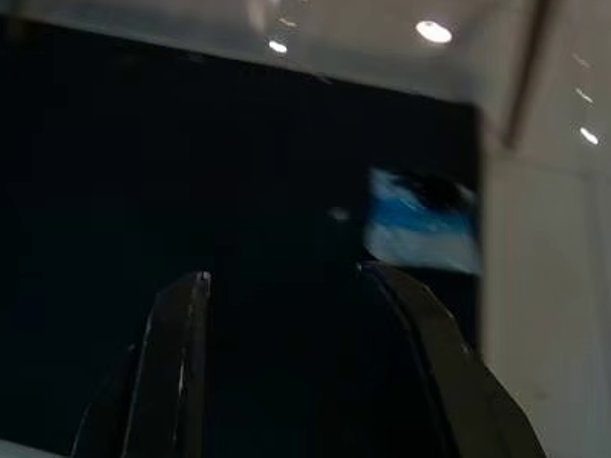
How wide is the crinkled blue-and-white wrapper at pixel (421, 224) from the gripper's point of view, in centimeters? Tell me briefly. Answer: The crinkled blue-and-white wrapper at pixel (421, 224) has a width of 17.4 centimeters.
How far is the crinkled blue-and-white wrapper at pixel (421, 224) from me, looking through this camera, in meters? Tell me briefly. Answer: From the lens, the crinkled blue-and-white wrapper at pixel (421, 224) is about 0.966 meters away.
